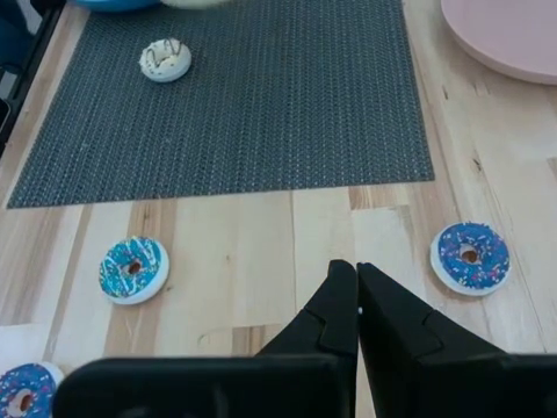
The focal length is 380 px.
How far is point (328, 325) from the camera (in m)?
0.068
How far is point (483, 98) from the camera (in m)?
0.322
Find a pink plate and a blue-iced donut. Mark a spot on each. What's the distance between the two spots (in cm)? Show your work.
Pink plate: at (528, 36), depth: about 34.2 cm
Blue-iced donut: at (134, 271), depth: about 26.3 cm
Offset across the image: about 38.0 cm
Depth offset = 34.2 - 26.3 = 7.9 cm
Distance = sqrt(offset across the image^2 + depth offset^2) = sqrt(38.0^2 + 7.9^2) = 38.8 cm
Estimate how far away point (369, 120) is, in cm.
32.3
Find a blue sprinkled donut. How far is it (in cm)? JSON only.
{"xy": [22, 393], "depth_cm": 23.1}
